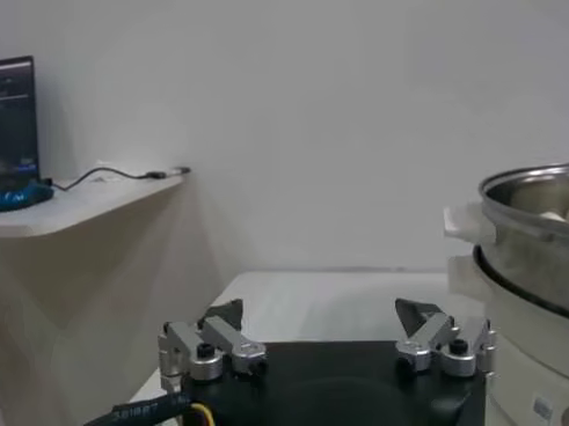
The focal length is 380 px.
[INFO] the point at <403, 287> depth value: 65.5 cm.
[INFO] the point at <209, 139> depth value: 75.8 cm.
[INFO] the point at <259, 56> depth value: 68.7 cm.
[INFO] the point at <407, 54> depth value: 61.6 cm.
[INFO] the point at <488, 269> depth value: 35.1 cm.
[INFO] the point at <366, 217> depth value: 71.0 cm.
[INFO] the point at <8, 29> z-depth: 81.8 cm.
